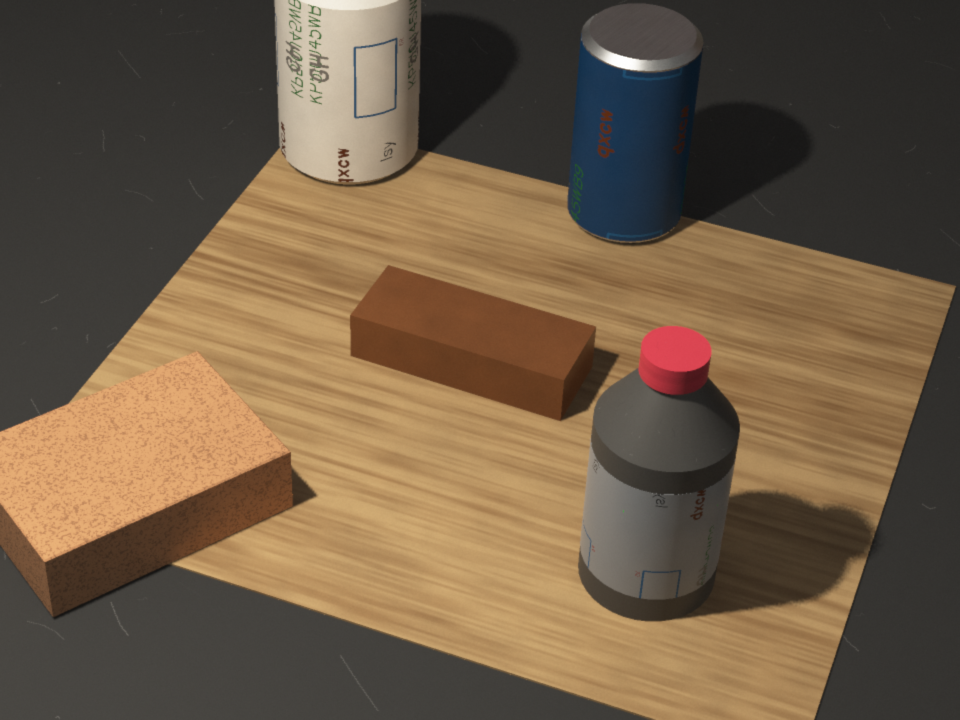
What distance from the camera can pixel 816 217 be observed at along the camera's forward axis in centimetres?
114.9

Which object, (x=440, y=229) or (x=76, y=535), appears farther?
(x=440, y=229)

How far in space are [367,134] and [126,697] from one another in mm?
392

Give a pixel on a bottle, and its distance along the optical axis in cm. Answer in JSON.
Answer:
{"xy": [658, 482], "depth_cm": 84.8}

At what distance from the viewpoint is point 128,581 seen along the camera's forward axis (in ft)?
2.989

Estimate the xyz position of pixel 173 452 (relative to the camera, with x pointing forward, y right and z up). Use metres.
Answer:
(0.924, -0.143, -0.043)

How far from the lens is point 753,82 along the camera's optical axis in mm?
1256

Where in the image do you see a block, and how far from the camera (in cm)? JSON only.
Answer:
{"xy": [473, 342], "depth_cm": 100.8}

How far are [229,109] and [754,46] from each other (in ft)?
1.133

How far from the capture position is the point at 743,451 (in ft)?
3.264

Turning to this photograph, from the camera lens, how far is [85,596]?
89.9 cm

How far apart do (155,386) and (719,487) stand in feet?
0.926

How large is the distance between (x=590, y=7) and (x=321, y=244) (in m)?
0.314

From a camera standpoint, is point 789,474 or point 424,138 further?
point 424,138

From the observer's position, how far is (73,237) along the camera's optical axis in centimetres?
110.9

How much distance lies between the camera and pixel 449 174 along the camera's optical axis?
1.166m

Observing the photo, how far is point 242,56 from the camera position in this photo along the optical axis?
1257mm

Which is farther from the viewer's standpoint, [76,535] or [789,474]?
[789,474]

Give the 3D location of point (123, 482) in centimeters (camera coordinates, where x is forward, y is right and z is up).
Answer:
(90.8, -16.4, -5.6)
